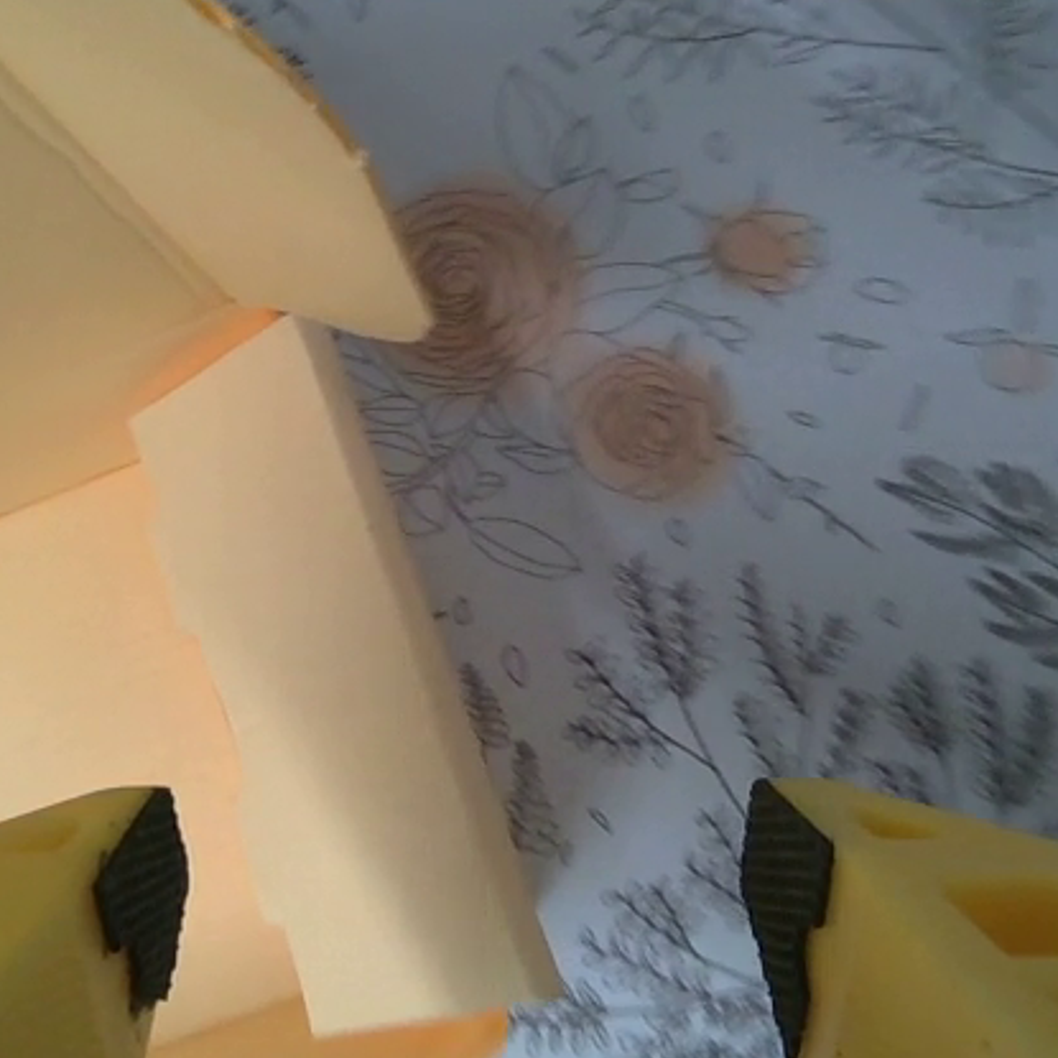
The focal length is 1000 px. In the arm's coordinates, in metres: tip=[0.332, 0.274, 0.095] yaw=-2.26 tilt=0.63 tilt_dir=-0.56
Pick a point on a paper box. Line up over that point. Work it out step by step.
Paper box: pixel (14, 526)
Going straight down, the gripper lands at: (490, 774)
Offset right in the picture ≈ -0.091 m
Offset up in the picture ≈ 0.040 m
Picture right, in the arm's axes = (cos(yaw), sin(yaw)) = (cos(-2.26), sin(-2.26)) = (-0.636, -0.772)
Picture up, in the arm's axes = (-sin(yaw), cos(yaw)) = (0.772, -0.636)
Move = offset right * picture right + offset up * picture up = -0.091 * (-0.636, -0.772) + 0.040 * (0.772, -0.636) = (0.089, 0.045) m
Target = tip + move = (0.332, 0.274) + (0.089, 0.045) = (0.421, 0.319) m
Length of the move = sqrt(0.089^2 + 0.045^2) = 0.100 m
Lined up already (within 0.02 m)? 0.100 >= 0.02, so no
